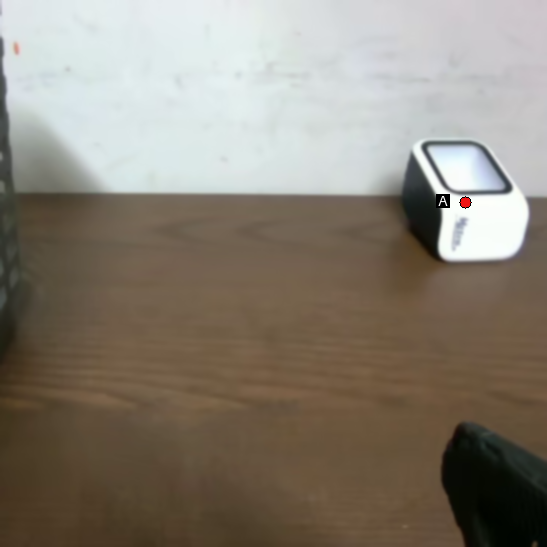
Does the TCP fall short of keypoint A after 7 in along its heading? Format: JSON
{"value": true}
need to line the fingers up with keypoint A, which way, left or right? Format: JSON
{"value": "right"}
